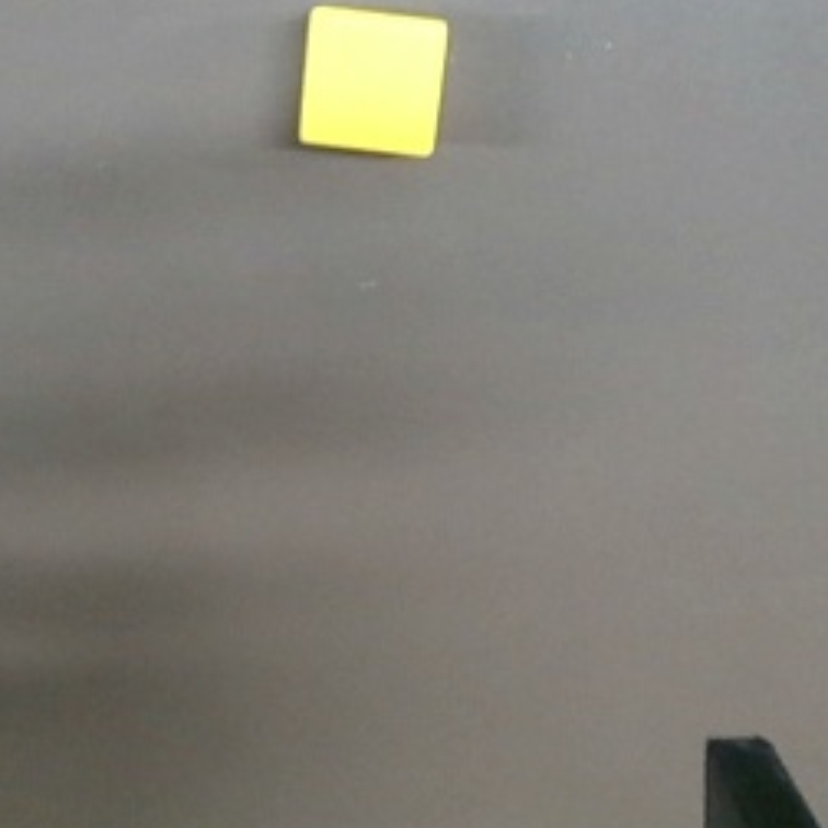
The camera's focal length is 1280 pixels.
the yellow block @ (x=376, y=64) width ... 5.0 cm.
